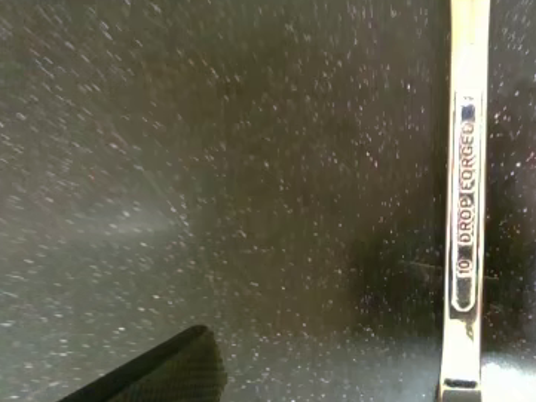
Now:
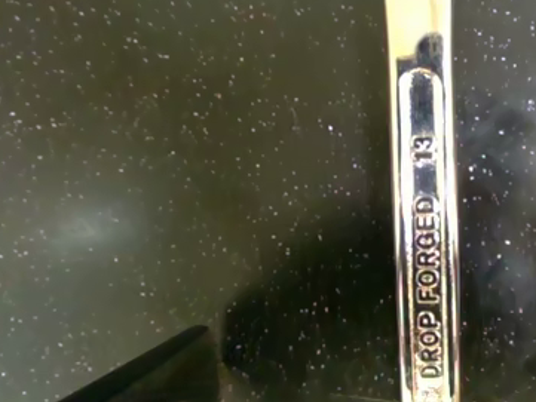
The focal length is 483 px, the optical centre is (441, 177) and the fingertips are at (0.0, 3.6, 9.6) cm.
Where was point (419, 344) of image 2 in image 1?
[459, 218]
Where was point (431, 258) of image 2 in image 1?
[470, 162]
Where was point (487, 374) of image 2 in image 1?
[501, 253]
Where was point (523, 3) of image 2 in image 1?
[533, 14]
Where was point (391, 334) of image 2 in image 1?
[439, 220]
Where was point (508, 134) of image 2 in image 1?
[521, 95]
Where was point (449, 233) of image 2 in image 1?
[481, 151]
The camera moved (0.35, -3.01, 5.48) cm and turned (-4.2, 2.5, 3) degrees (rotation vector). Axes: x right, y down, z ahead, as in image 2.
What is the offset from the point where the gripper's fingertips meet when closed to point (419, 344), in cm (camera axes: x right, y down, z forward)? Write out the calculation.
In image 1: (459, 218)
Lens distortion: small
Corrected for the turn = (459, 218) rotated by (4.2, -2.5, -3) degrees = (439, 182)
Parallax in y = 182 - 344 = -162 px
Pixels from centre = 182 - 177 = 5 px
Depth = (focal length · move down - pixels from centre · move ahead) / parallax = (483 · (-3.01) - 5 · 5.48) / (-162) = (-1453.83 - 27.4) / (-162) = -1481.23 / (-162) = 9.1 cm
Right of the camera = (x - centre x) · depth / focal length = (419 - 441) · 9.1 / 483 = -0.4 cm
Down from the camera = (y - centre y) · depth / focal length = (344 - 177) · 9.1 / 483 = 3.1 cm
From the fingertips = (right, down, depth) - fingertips = (-0.4, 3.1, 9.1) - (0.0, 3.6, 9.6) = (-0.4, -0.5, -0.5) cm
Between the fingers? yes
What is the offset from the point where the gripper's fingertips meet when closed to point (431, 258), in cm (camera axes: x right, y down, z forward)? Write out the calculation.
In image 1: (470, 162)
Lens distortion: small
Corrected for the turn = (470, 162) rotated by (4.2, -2.5, -3) degrees = (447, 126)
Parallax in y = 126 - 258 = -132 px
Pixels from centre = 126 - 177 = -51 px
Depth = (focal length · move down - pixels from centre · move ahead) / parallax = (483 · (-3.01) - (-51) · 5.48) / (-132) = (-1453.83 - (-279.48)) / (-132) = -1174.35 / (-132) = 8.9 cm
Right of the camera = (x - centre x) · depth / focal length = (431 - 441) · 8.9 / 483 = -0.2 cm
Down from the camera = (y - centre y) · depth / focal length = (258 - 177) · 8.9 / 483 = 1.5 cm
From the fingertips = (right, down, depth) - fingertips = (-0.2, 1.5, 8.9) - (0.0, 3.6, 9.6) = (-0.2, -2.1, -0.7) cm
Between the fingers? no
